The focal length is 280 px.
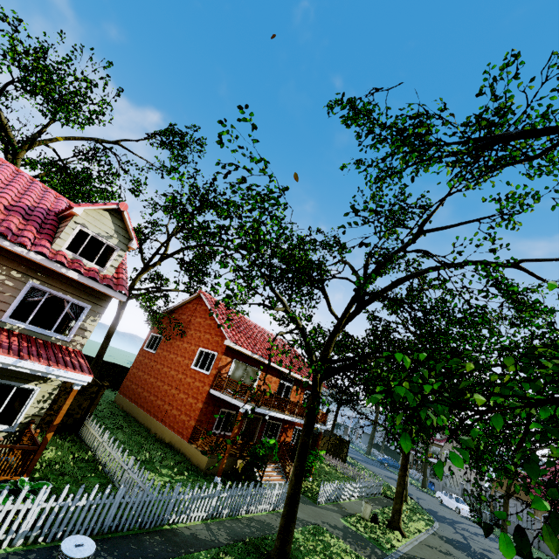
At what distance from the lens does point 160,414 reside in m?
18.2

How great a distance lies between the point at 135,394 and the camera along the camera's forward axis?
20.7 metres

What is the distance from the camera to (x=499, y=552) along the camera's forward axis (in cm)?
2086

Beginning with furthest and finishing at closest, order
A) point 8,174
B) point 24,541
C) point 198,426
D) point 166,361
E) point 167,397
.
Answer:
point 166,361 → point 167,397 → point 198,426 → point 8,174 → point 24,541

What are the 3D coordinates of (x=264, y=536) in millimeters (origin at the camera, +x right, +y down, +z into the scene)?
(-583, 9814, 10664)

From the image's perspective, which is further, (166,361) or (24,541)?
(166,361)

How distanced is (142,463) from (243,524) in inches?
210

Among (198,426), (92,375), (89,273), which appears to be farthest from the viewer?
(198,426)

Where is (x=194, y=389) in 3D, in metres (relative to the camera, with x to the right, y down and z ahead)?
(-5.35, 6.88, 17.55)

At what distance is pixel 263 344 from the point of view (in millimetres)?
22203

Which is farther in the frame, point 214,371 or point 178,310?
point 178,310

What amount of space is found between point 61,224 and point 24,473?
8153 mm

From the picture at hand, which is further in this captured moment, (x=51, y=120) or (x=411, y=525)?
(x=51, y=120)

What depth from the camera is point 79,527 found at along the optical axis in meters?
7.32

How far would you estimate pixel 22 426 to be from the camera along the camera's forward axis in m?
9.06

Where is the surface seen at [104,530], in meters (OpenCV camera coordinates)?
(-4.85, 6.96, 7.75)

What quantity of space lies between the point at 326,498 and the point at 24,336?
58.9 feet

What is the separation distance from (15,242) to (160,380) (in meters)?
14.1

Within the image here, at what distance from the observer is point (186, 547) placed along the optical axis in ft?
27.8

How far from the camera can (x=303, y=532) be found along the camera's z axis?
12211 millimetres

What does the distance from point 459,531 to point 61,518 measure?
96.5 ft

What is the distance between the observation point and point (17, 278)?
8906mm

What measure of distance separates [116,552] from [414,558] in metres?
14.8
